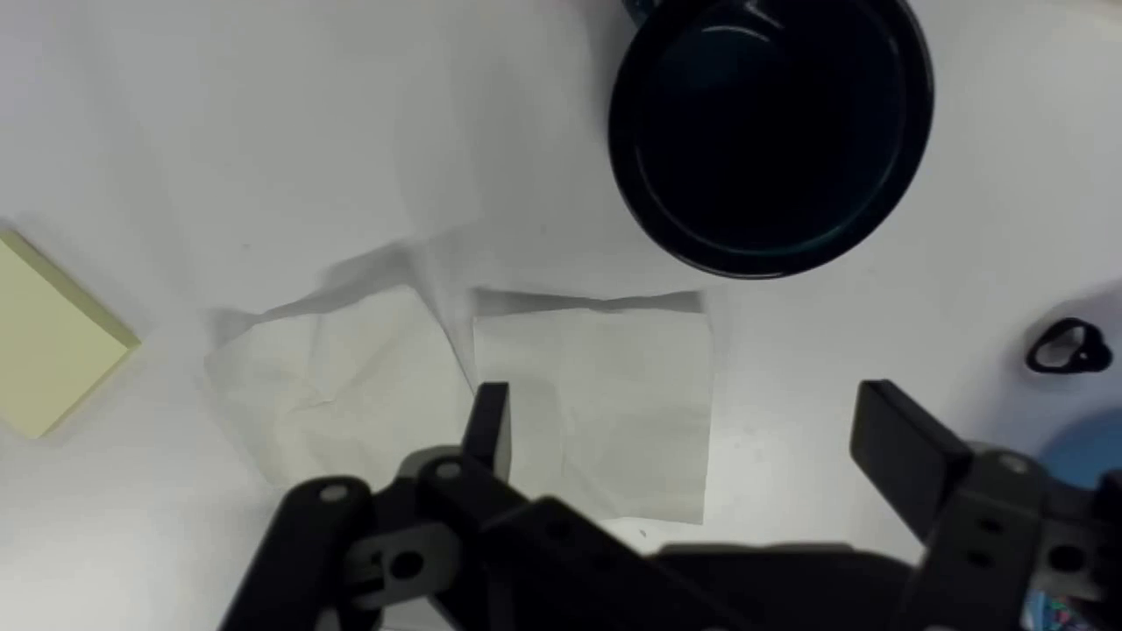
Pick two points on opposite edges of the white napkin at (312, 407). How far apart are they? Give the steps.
True size ≈ 13.1 cm
Opposite edges: (229, 433), (456, 363)
Apparent size = √((456 - 229)² + (433 - 363)²) = 238 px
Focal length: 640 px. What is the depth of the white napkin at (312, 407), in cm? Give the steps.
Depth = focal length · true size / apparent size = 640 · 13.1 / 238 = 35.2 cm
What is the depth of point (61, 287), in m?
0.311
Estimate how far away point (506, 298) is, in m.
0.322
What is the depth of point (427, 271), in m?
0.317
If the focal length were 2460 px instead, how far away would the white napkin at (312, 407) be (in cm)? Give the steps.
Depth = focal length · true size / apparent size = 2460 · 13.1 / 238 = 135.4 cm
